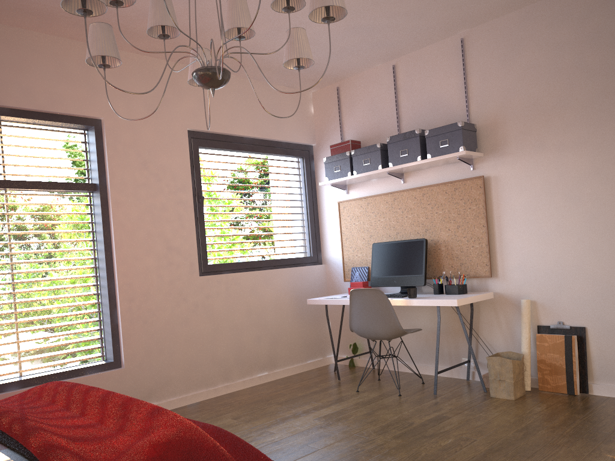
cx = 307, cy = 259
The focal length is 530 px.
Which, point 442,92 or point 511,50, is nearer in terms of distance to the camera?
point 511,50

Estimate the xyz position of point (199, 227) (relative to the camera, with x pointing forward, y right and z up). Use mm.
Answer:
(4705, -954, 288)

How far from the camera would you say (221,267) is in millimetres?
4843

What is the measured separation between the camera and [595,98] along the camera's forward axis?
3.72 metres

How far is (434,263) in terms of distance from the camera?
468 cm

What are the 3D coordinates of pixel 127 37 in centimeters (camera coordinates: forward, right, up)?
(400, -135, 167)

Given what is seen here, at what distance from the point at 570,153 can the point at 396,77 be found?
1771 millimetres

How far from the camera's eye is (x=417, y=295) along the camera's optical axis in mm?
4527

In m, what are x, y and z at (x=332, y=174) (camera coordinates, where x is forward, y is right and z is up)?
(5.16, 0.24, 0.82)

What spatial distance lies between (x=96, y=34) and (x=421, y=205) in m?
3.09

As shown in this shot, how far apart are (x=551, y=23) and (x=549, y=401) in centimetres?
274

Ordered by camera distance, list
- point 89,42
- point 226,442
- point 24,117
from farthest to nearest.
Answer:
1. point 24,117
2. point 89,42
3. point 226,442

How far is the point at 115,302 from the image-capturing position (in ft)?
13.6

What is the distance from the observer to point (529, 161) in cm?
408

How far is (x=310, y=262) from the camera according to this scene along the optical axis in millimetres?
5629

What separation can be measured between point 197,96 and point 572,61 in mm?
3004

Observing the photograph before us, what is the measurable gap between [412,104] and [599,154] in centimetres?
167

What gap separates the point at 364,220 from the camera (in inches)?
205

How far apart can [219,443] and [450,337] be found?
3160mm

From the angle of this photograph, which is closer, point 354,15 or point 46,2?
point 46,2

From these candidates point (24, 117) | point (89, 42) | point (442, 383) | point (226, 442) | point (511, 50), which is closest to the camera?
point (226, 442)

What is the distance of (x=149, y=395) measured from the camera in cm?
424

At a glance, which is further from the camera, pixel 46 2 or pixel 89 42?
pixel 46 2
